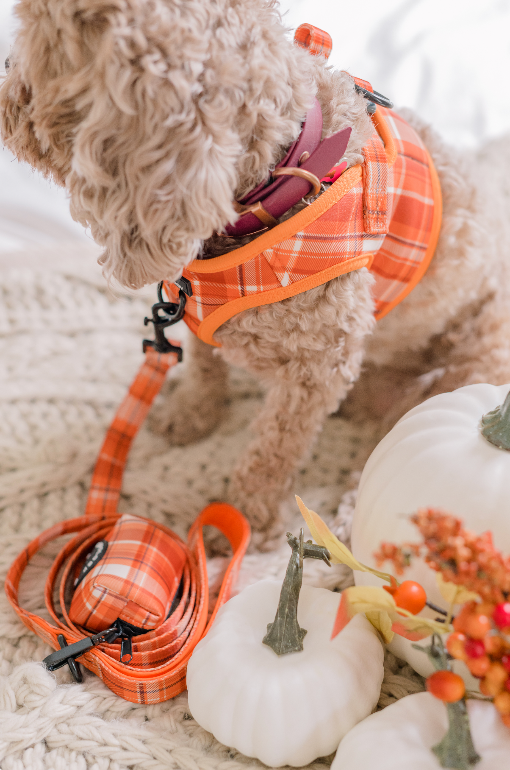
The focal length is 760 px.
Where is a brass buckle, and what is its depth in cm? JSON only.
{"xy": [303, 176], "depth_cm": 52.5}
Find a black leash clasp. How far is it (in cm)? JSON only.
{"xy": [77, 651], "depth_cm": 54.3}
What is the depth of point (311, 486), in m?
0.759
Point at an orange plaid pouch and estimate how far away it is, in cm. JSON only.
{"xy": [128, 579], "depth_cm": 56.3}
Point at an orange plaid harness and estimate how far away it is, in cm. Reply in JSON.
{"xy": [332, 235], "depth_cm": 55.2}
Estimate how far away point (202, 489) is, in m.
0.741
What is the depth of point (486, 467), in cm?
48.1
